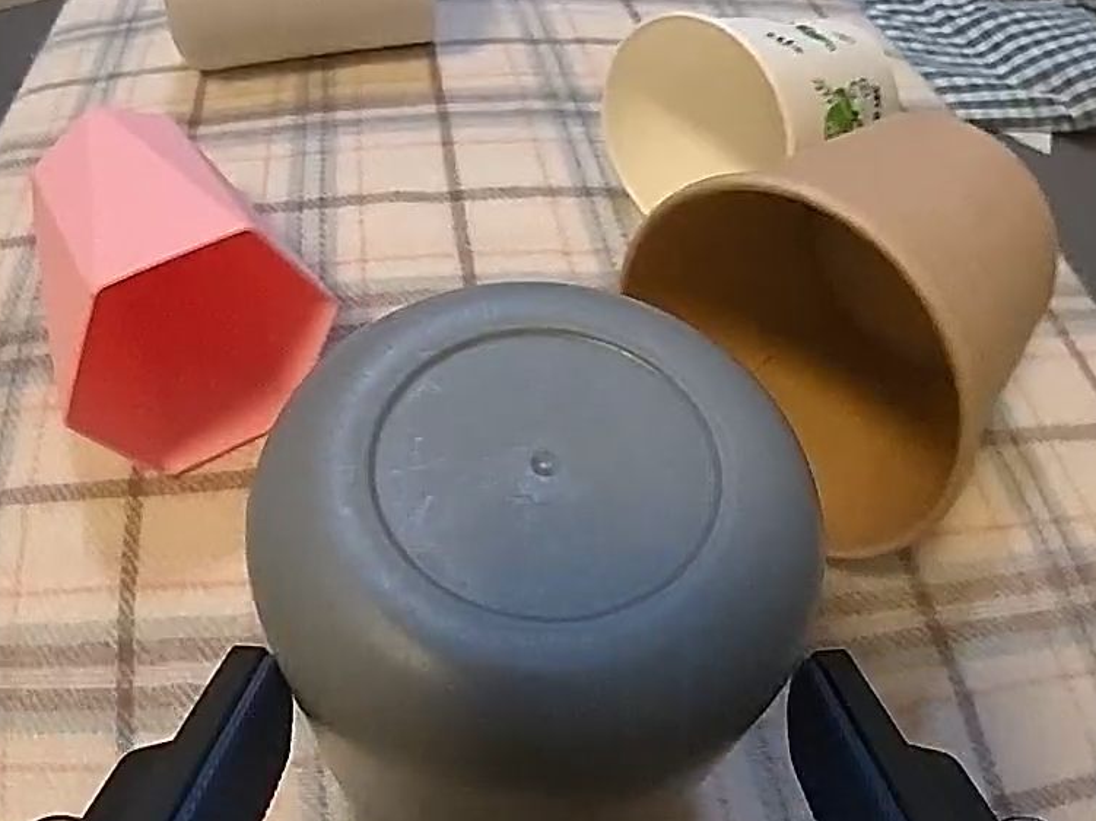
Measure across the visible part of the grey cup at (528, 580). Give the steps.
Actual span ≈ 6.4 cm
Opposite edges: (298, 696), (798, 446)
Span in the image = √((798 - 298)² + (696 - 446)²) = 559 px
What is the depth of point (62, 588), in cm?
19.1
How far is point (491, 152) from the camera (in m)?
0.295
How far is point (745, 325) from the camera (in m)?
0.232
